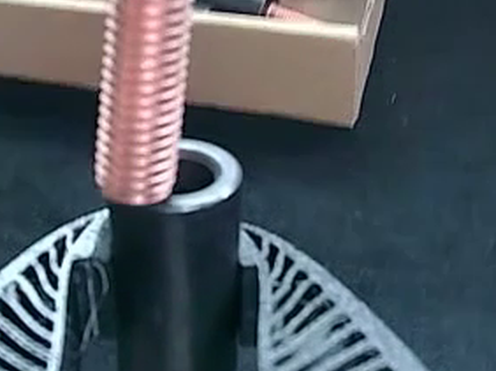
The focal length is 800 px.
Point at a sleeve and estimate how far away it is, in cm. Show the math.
Pixel: (180, 305)
Edge pixels: (111, 271), (241, 271)
Apparent span = 241 - 111 = 130 px
True span ≈ 1.9 cm
Distance = focal length · true span / apparent span = 800 · 1.9 / 130 = 11.7 cm
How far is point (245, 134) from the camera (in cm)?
28.5
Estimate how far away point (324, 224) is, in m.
0.25
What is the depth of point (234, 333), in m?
0.12
